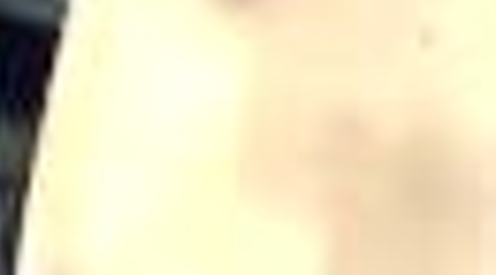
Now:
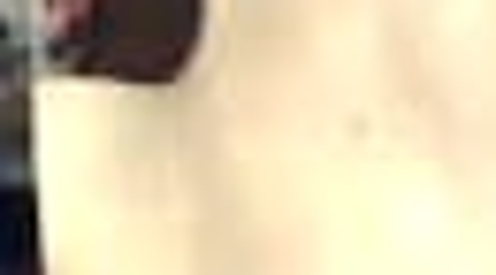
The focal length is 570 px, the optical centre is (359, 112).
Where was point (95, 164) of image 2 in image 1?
[148, 4]
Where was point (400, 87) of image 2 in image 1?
[471, 22]
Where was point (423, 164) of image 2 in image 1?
[470, 94]
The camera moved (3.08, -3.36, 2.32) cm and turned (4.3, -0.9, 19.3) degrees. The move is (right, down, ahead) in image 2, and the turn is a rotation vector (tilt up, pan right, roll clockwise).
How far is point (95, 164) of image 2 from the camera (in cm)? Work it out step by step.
Match in image 1: (148, 4)
Lens distortion: too large to triangulate
Depth by eye ≈ 55.4 cm
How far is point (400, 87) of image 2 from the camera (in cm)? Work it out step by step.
Match in image 1: (471, 22)
Lens distortion: small
Without the rotation = (471, 22) rotated by (-4.3, 0.9, -19.3) degrees = (450, 31)
Shift in y = 31 − 87 = -56 px
Pixels from centre = 31 − 112 = -81 px
Depth = (focal length × move down − pixels from centre × move ahead) ÷ shift = (570 × (-3.36) − (-81) × 2.32) ÷ (-56) = (-1915.2 − (-187.92)) ÷ (-56) = -1727.28 ÷ (-56) = 30.8 cm
